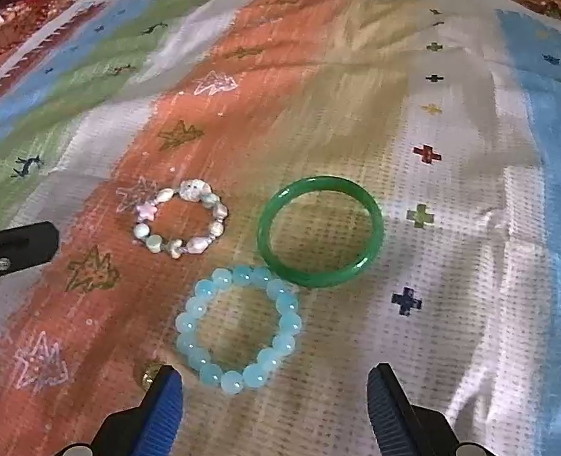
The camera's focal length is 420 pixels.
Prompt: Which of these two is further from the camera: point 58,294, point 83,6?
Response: point 83,6

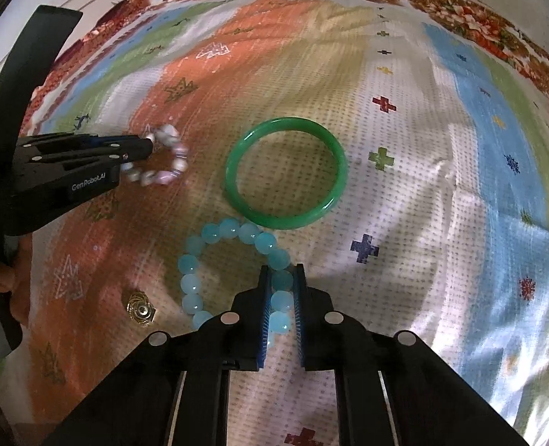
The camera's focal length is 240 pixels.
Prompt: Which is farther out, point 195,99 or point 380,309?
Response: point 195,99

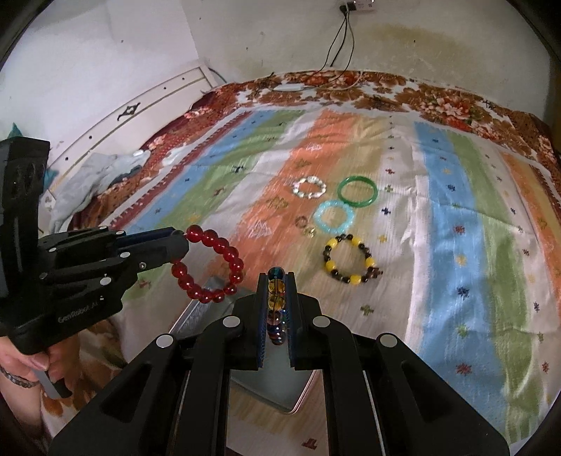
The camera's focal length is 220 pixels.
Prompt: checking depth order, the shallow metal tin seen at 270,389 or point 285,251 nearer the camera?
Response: the shallow metal tin seen at 270,389

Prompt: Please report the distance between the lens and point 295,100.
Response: about 78.5 cm

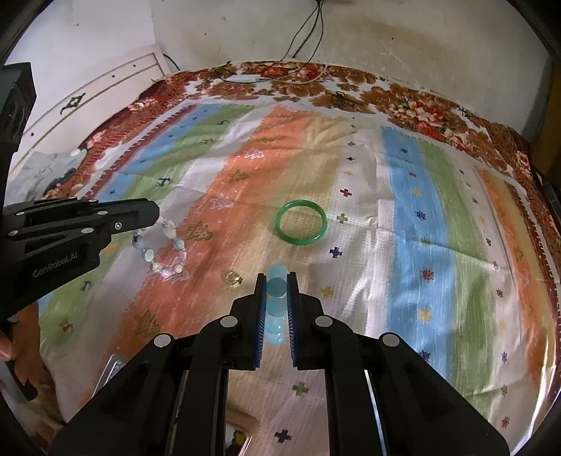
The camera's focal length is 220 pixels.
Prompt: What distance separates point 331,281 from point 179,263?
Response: about 19.8 cm

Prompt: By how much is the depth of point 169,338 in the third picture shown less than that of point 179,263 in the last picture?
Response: 20.2 cm

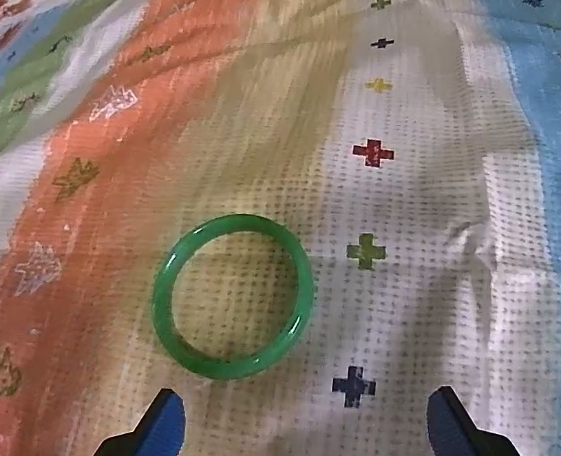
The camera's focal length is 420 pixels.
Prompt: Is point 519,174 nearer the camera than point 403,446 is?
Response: no

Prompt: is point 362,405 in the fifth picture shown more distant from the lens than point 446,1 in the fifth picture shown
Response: no

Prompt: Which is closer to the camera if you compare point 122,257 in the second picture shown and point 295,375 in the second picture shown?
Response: point 295,375 in the second picture shown

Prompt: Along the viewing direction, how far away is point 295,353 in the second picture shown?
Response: about 10.2 cm

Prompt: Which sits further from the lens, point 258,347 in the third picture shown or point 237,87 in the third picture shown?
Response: point 237,87 in the third picture shown

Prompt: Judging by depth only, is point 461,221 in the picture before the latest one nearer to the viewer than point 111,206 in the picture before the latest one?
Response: no

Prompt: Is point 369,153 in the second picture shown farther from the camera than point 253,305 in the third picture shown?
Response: yes

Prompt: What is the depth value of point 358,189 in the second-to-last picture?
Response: about 34.5 cm

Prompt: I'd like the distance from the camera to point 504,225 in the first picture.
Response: about 22.8 cm

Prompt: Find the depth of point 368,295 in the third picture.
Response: about 24.4 cm

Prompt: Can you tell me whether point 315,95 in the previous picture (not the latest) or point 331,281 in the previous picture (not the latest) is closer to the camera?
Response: point 331,281 in the previous picture (not the latest)

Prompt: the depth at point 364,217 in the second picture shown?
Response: about 12.2 cm

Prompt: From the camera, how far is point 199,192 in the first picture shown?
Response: about 27.7 cm

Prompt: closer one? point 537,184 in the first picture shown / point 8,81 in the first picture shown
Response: point 537,184 in the first picture shown

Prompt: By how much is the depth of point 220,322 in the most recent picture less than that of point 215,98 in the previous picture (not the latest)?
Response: 48.3 cm

